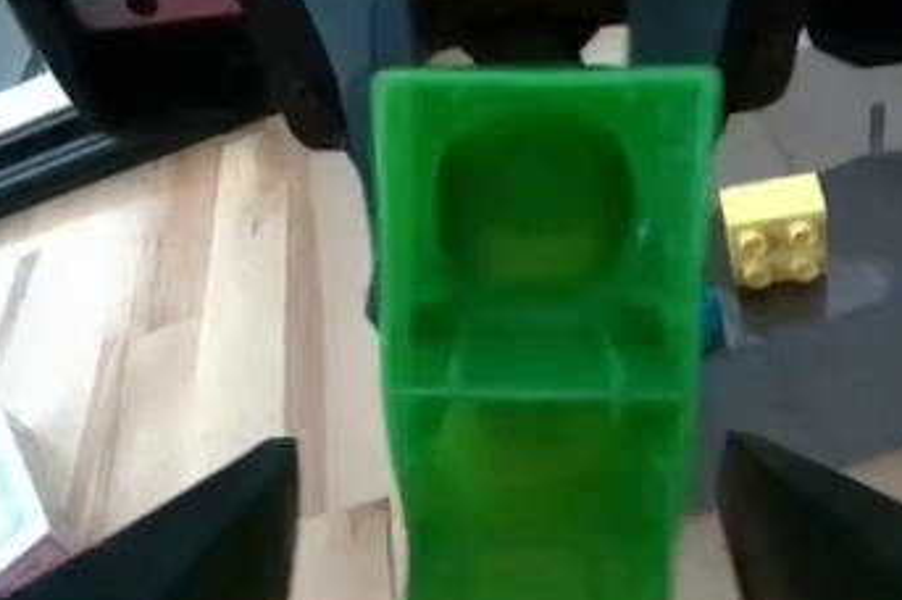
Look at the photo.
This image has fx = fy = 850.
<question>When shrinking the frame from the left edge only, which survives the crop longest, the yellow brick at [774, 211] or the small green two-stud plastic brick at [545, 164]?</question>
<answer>The yellow brick</answer>
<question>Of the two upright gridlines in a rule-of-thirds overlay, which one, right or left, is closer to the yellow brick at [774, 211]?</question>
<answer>Right</answer>
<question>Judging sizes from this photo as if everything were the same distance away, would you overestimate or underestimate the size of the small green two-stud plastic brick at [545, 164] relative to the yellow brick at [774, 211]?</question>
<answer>Overestimate</answer>
